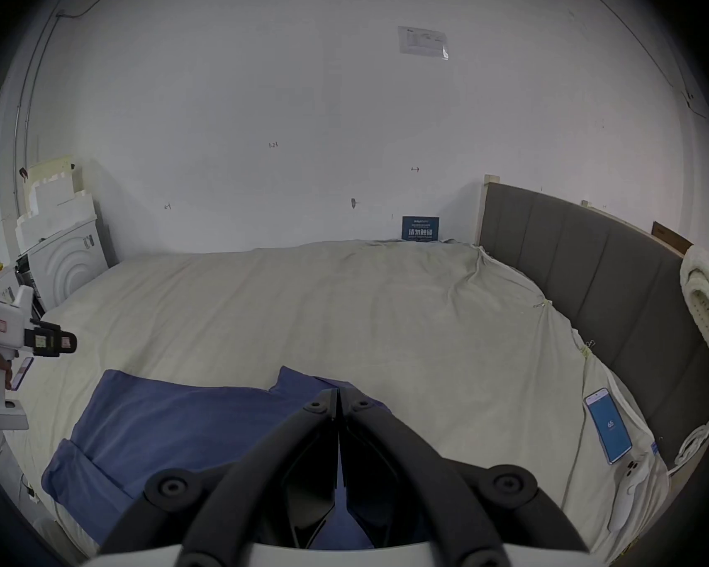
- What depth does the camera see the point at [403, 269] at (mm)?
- approx. 751 mm
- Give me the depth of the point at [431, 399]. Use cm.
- approx. 33.9 cm
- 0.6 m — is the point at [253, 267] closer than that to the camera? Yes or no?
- no
